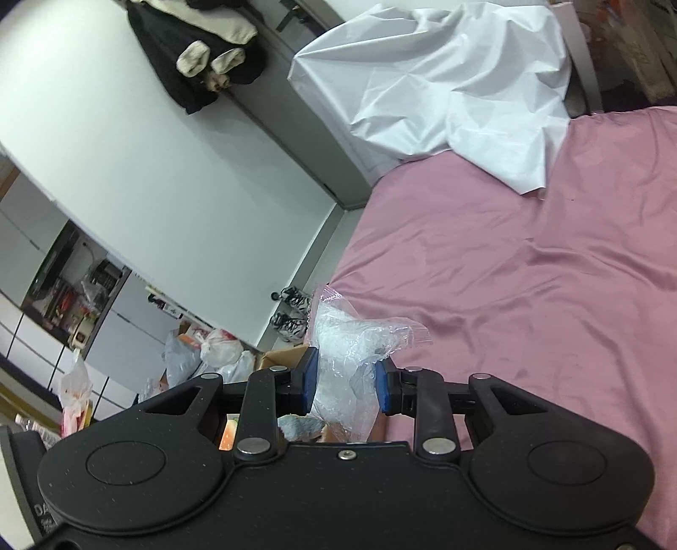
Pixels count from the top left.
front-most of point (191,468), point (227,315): point (191,468)
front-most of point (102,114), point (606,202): point (606,202)
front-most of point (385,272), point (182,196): point (385,272)
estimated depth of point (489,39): 17.7 inches
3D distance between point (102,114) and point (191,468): 60.0 inches
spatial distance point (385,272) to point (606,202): 13.4 inches
